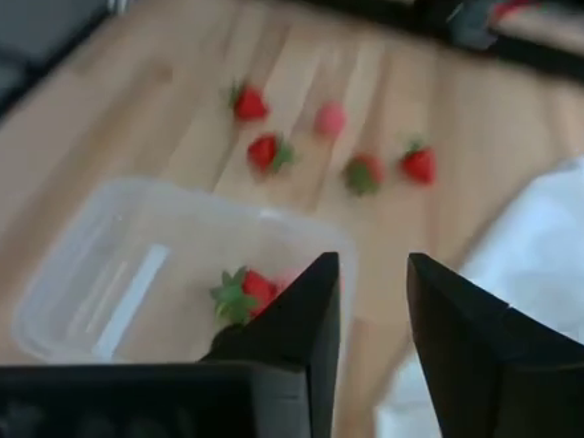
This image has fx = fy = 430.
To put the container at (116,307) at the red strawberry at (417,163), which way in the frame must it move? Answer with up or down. up
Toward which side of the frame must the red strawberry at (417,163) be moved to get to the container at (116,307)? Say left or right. left
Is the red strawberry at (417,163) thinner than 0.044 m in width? yes
